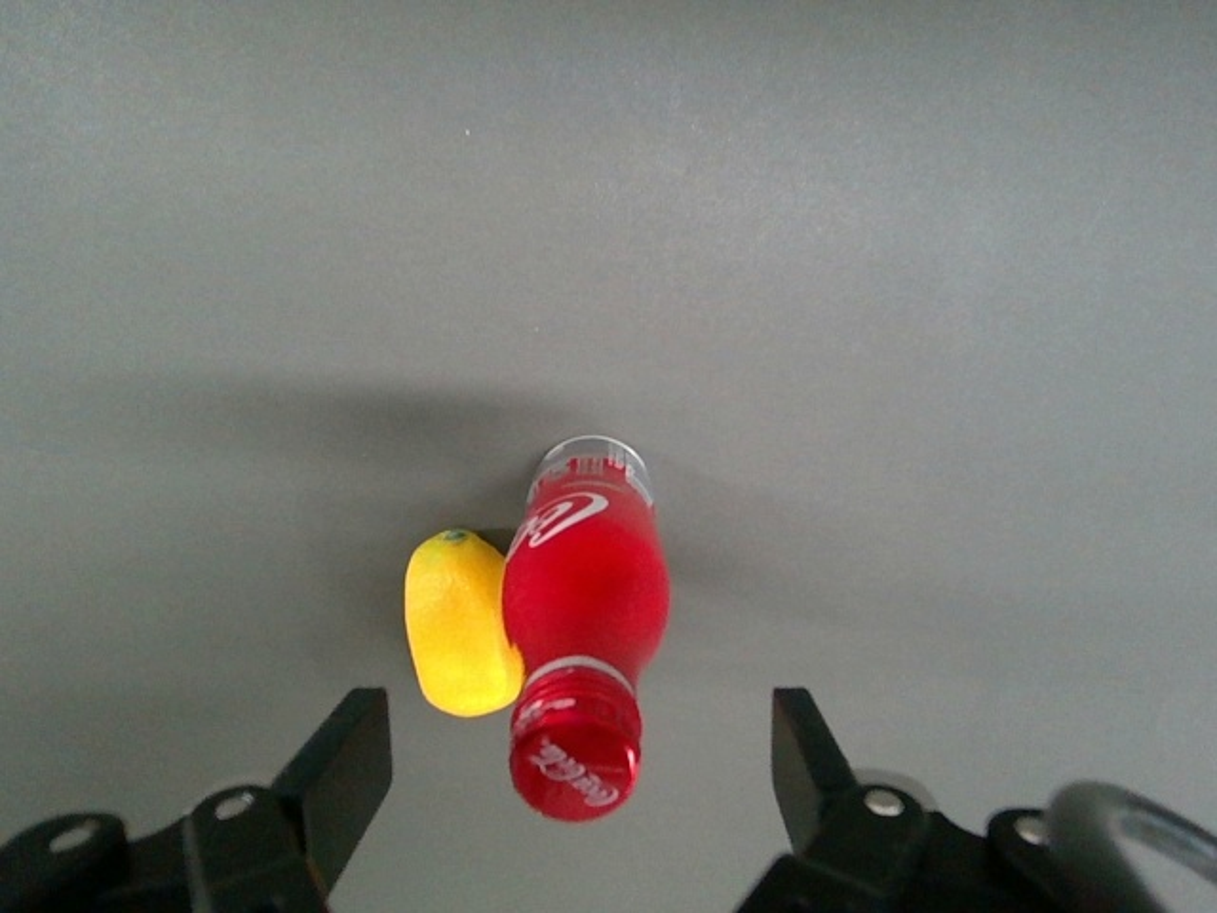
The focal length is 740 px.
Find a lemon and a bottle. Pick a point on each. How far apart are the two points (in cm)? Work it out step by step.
Lemon: at (466, 660), depth ≈ 28.5 cm
Bottle: at (584, 581), depth ≈ 18.7 cm
Offset across the image ≈ 6.9 cm
Depth offset = 28.5 − 18.7 = 9.8 cm
Total distance = √(offset across the image² + depth offset²) = √(6.9² + 9.8²) = 12.0 cm
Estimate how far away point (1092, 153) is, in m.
0.29
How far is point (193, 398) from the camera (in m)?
0.30
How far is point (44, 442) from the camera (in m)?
0.30
